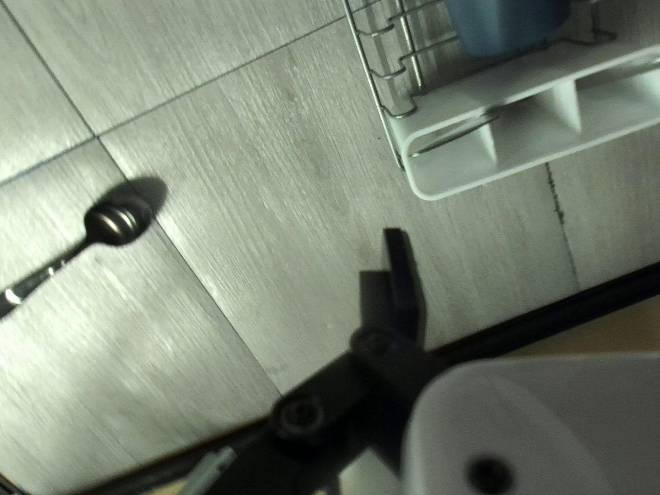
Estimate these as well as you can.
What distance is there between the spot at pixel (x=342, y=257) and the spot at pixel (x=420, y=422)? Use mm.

Roughly 352 mm.

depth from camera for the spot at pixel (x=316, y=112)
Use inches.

The spot at pixel (x=316, y=112) sits about 14.5 in away.

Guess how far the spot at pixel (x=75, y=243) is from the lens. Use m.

About 0.414 m from the camera.

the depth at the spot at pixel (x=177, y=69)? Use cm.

I'd say 35.1 cm.

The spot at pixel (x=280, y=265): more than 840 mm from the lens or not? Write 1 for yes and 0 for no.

0

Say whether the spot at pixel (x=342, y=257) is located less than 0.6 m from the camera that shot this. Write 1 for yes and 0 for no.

1

